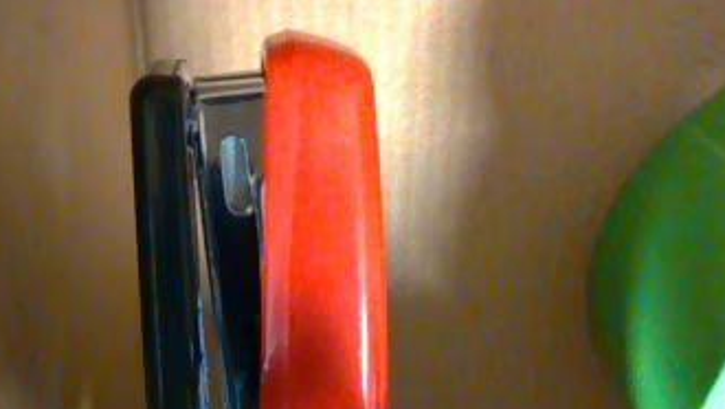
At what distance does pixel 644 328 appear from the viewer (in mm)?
121

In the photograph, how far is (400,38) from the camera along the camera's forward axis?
13.0 cm

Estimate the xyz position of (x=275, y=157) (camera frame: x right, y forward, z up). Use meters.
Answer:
(-0.009, 0.074, 0.005)

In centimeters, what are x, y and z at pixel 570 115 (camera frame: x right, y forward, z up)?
(3.7, 13.6, 1.6)

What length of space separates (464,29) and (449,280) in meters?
0.049

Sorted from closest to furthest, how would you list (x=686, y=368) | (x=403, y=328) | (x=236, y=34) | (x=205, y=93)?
1. (x=205, y=93)
2. (x=686, y=368)
3. (x=236, y=34)
4. (x=403, y=328)

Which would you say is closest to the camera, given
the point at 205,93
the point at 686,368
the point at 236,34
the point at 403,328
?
the point at 205,93

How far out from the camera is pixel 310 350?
7.3 centimetres

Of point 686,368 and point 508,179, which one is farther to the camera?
point 508,179

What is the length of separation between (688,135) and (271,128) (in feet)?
0.285

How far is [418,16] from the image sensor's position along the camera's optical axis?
128 mm

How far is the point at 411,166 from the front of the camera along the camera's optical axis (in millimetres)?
139

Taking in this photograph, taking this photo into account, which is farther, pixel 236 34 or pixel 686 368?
pixel 236 34

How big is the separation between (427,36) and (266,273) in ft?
0.232

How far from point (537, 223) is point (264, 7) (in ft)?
0.215

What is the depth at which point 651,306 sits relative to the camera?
12.0 cm

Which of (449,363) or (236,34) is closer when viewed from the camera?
(236,34)

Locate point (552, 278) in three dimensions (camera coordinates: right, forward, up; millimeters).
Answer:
(38, 148, -15)

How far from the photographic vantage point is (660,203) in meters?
0.128

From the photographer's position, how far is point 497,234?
144 millimetres

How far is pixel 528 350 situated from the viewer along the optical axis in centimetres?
15.4

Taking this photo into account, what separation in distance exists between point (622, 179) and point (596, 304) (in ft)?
0.080
